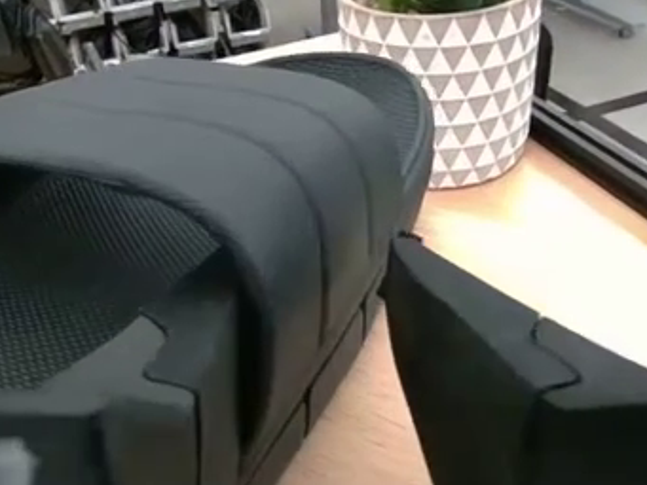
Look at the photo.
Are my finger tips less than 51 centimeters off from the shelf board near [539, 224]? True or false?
true
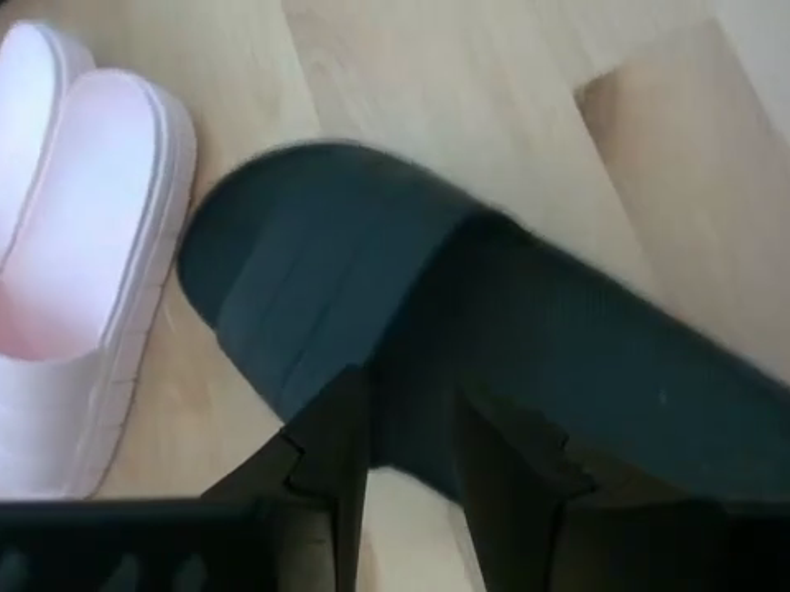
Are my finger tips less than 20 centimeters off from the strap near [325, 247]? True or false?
true
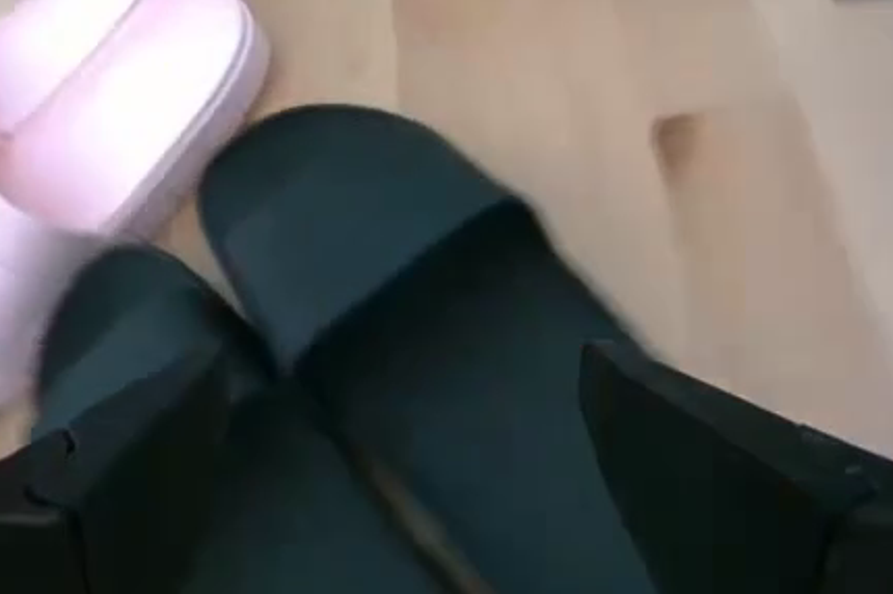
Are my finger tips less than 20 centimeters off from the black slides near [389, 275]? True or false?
true
